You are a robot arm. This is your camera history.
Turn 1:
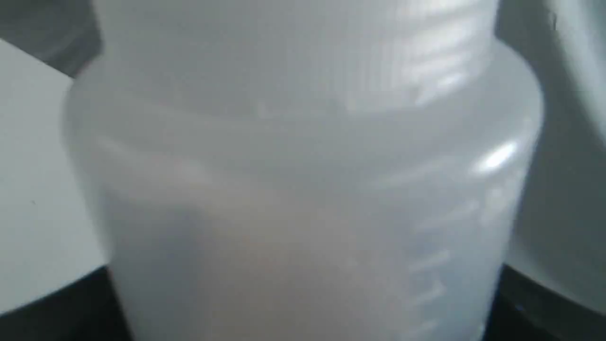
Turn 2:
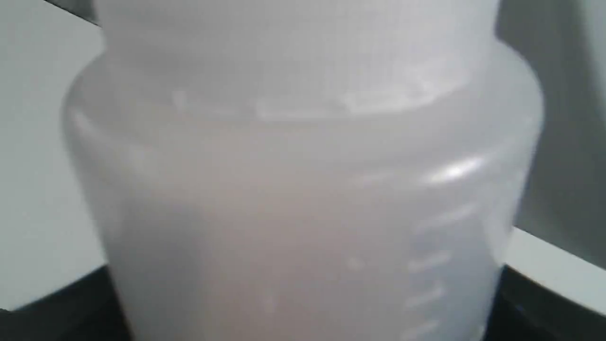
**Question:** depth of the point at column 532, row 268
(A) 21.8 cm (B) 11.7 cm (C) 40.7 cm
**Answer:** C

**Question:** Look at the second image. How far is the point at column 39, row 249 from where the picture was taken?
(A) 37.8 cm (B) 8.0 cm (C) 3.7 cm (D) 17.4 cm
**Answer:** A

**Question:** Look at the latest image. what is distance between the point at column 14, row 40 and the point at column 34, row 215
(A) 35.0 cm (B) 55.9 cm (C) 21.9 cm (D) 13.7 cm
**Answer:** A

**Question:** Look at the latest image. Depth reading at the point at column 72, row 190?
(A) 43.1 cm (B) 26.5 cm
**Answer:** A

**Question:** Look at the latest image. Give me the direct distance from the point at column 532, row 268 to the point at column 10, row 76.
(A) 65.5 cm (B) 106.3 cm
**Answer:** A

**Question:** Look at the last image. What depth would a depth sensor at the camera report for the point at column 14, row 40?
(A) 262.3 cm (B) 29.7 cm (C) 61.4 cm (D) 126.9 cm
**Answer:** C

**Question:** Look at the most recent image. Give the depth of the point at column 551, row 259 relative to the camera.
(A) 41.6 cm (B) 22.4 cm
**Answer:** A

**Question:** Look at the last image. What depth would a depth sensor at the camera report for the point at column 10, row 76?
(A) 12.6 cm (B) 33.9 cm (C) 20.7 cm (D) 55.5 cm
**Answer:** D

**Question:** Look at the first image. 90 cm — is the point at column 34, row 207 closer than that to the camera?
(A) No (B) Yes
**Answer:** B

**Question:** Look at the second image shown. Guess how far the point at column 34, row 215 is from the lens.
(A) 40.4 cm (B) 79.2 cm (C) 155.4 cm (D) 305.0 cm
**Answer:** A

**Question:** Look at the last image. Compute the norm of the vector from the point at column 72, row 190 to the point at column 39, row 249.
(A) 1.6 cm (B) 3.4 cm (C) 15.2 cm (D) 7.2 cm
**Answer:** D

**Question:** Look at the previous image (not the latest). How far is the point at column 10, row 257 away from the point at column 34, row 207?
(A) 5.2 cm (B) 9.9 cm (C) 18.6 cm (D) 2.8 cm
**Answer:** A

